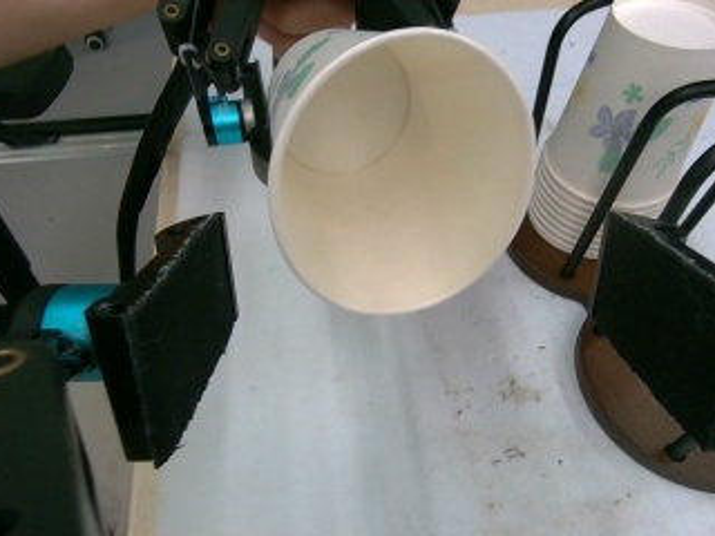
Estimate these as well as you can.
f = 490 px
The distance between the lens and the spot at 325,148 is 181 millimeters.
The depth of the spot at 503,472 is 217 millimeters.
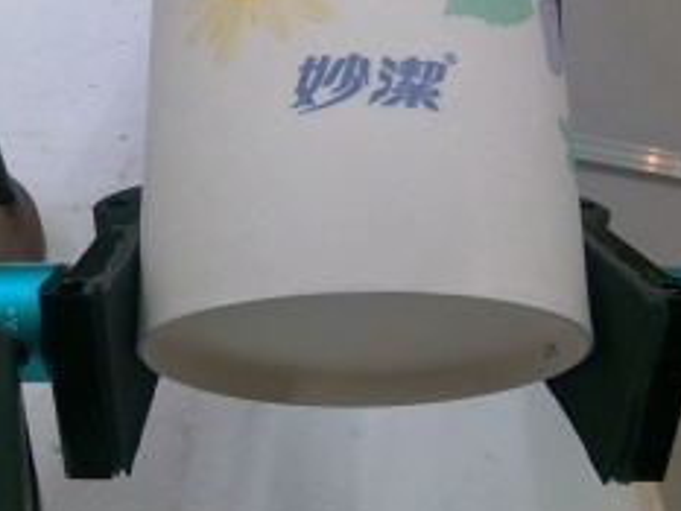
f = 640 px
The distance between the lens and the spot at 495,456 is 210 millimeters.
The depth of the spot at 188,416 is 202 millimeters.
